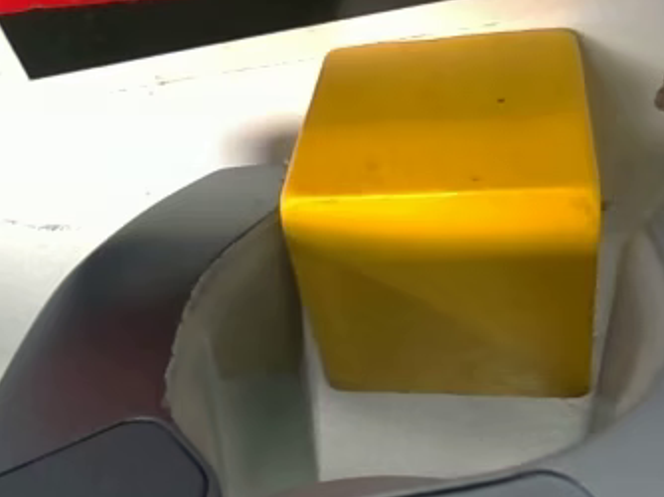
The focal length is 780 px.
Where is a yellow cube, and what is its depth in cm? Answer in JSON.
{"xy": [442, 207], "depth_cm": 9.5}
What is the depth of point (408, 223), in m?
0.10
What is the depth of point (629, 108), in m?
0.12
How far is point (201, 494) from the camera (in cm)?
6.7
